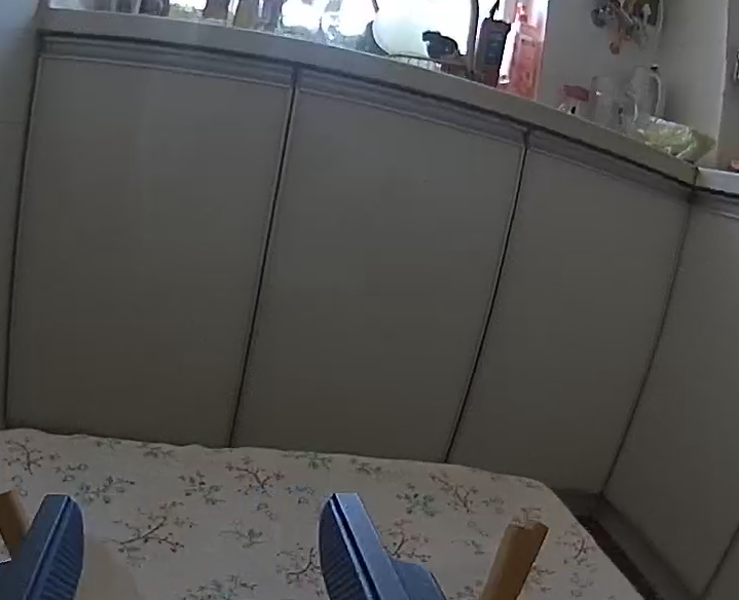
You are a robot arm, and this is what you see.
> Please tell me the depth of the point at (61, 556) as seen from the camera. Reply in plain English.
The point at (61, 556) appears at a camera distance of 0.089 metres.
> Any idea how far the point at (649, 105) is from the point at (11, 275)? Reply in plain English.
The distance from the point at (649, 105) to the point at (11, 275) is 1.543 metres.
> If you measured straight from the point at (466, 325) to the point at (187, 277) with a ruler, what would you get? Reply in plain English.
The vector from the point at (466, 325) to the point at (187, 277) has a length of 0.480 metres.
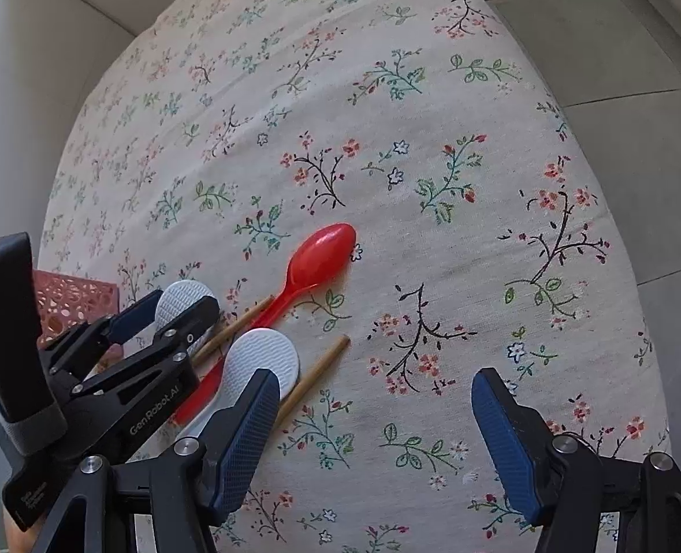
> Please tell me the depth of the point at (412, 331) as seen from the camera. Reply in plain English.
The point at (412, 331) appears at a camera distance of 0.174 metres.
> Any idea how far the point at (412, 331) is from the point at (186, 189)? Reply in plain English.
The distance from the point at (412, 331) to the point at (186, 189) is 0.210 metres.
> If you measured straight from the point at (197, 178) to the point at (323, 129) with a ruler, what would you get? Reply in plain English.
The vector from the point at (197, 178) to the point at (323, 129) has a length of 0.115 metres.
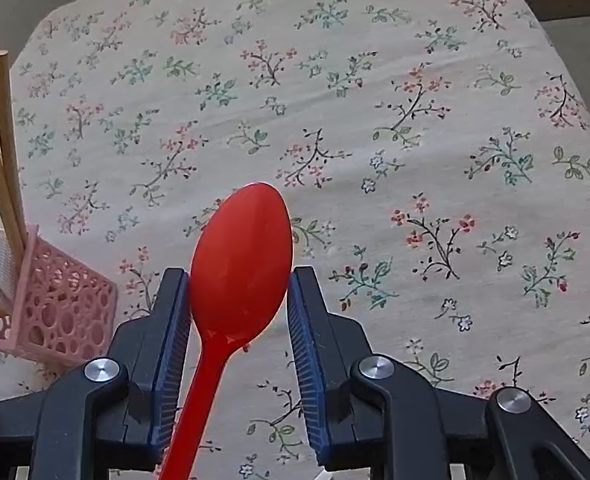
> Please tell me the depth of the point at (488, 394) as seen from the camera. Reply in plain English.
The point at (488, 394) appears at a camera distance of 0.240 metres.
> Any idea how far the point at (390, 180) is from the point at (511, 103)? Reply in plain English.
The distance from the point at (390, 180) to the point at (511, 103) is 0.113 metres.
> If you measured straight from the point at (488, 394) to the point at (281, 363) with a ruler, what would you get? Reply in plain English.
The vector from the point at (488, 394) to the point at (281, 363) has a length of 0.128 metres.
